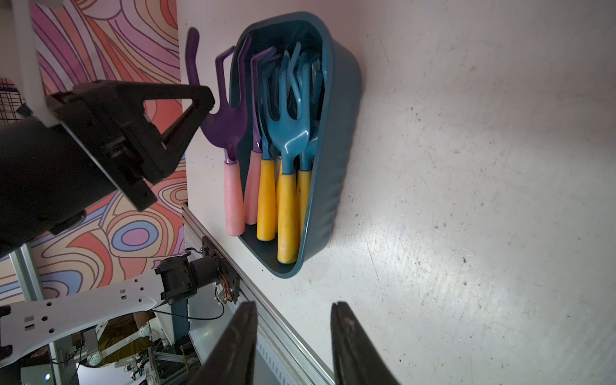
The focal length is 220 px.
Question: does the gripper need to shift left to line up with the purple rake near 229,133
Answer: yes

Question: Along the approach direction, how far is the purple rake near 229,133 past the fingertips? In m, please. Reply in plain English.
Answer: Looking down the gripper's axis, the fingertips are behind the purple rake near 229,133 by 0.180 m.

